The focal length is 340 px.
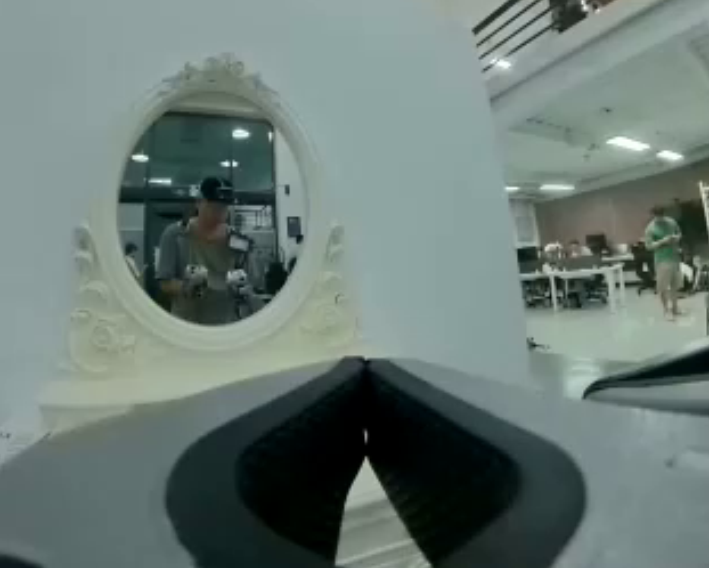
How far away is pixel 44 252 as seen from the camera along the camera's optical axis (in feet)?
1.94

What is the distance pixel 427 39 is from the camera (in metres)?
1.08

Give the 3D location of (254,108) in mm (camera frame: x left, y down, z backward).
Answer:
(269, -448, -797)

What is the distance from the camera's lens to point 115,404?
0.56 m

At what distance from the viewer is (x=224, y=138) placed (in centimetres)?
77.9

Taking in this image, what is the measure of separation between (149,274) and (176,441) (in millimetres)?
768

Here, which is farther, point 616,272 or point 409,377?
point 616,272

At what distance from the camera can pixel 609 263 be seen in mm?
5604

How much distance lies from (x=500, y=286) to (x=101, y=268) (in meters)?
1.19

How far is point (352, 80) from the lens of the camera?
912 millimetres

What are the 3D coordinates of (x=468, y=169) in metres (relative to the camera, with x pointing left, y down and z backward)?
(-0.411, -0.396, -1.141)

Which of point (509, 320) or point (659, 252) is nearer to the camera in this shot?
point (509, 320)

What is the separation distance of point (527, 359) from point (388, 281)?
712 mm

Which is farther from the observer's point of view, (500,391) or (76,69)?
(76,69)

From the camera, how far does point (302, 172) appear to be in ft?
2.83

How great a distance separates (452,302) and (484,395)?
40.39 inches

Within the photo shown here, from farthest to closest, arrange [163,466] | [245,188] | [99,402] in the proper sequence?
[245,188], [99,402], [163,466]

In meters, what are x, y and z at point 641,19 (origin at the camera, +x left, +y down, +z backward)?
(-2.179, -1.812, -1.574)

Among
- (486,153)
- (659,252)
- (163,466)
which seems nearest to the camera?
(163,466)

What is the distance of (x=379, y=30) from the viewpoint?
3.175ft

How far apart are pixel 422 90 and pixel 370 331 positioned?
0.83 meters

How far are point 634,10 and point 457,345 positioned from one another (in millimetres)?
2774

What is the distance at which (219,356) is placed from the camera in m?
0.76
